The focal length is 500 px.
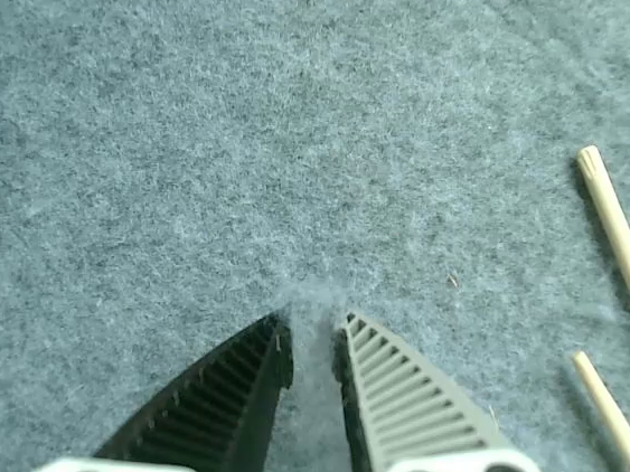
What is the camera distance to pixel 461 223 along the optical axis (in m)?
0.15

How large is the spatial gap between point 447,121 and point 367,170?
0.03 meters

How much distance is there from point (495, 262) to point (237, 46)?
4.06 inches

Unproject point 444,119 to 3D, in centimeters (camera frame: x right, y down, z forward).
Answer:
(3.9, -3.5, 15.5)

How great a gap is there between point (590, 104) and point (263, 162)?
0.10 m

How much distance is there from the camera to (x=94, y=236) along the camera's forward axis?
159 mm

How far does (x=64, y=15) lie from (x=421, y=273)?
5.50 inches

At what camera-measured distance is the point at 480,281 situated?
15.1 cm

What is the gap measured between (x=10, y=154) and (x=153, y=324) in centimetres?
7.2

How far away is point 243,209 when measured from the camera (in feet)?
0.51

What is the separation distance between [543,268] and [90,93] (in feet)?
0.49

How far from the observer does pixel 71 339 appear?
15.8 centimetres

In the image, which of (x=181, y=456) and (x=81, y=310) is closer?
(x=181, y=456)

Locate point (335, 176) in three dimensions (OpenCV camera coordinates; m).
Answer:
(0.006, -0.018, 0.155)

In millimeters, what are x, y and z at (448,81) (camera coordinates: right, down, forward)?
(40, -47, 156)

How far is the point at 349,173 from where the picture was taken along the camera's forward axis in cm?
15.5

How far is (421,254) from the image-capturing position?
15.2 centimetres

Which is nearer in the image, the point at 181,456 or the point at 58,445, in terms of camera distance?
the point at 181,456

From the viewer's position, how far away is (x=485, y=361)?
0.15m

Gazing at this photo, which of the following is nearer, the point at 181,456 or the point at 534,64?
the point at 181,456

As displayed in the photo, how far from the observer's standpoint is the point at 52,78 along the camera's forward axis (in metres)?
0.16
